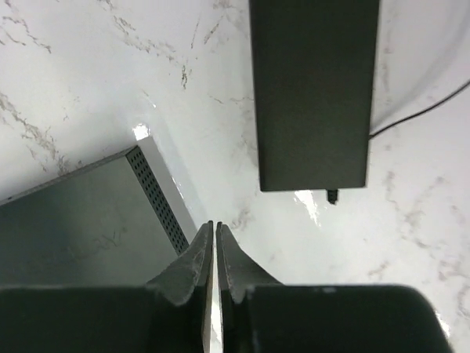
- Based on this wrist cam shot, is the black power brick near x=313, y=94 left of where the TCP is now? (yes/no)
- No.
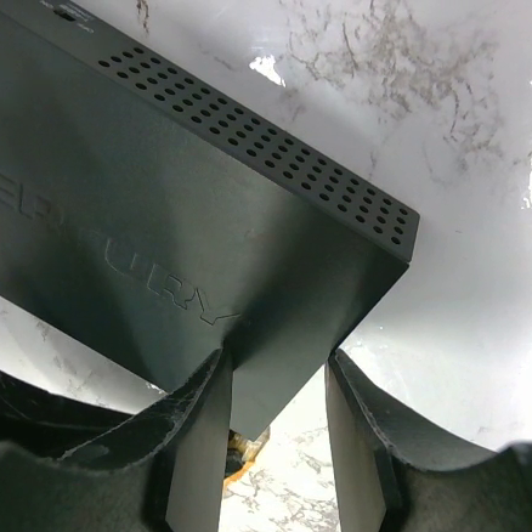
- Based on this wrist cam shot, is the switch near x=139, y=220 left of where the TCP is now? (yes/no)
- Yes.
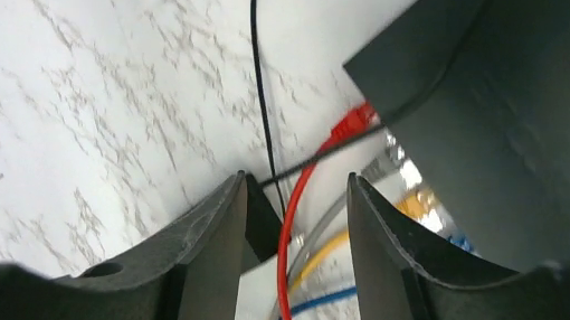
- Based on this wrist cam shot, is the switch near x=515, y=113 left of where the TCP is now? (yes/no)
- No.
